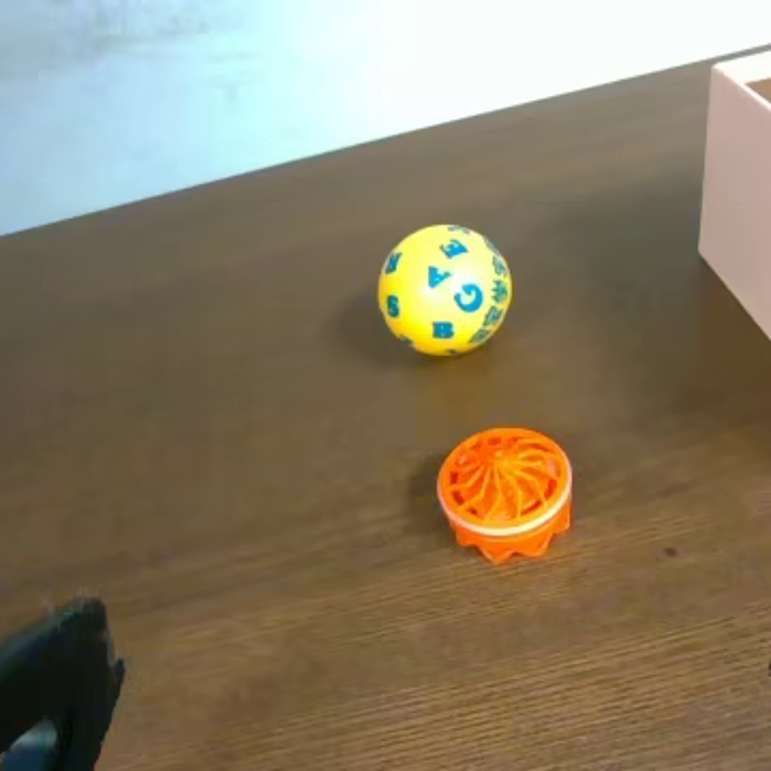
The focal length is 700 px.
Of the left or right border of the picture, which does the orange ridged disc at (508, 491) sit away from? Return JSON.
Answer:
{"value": "left"}
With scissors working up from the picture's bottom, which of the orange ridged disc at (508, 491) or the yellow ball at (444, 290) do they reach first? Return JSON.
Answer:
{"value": "the orange ridged disc"}
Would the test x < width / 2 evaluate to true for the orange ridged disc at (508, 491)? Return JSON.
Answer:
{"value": "no"}
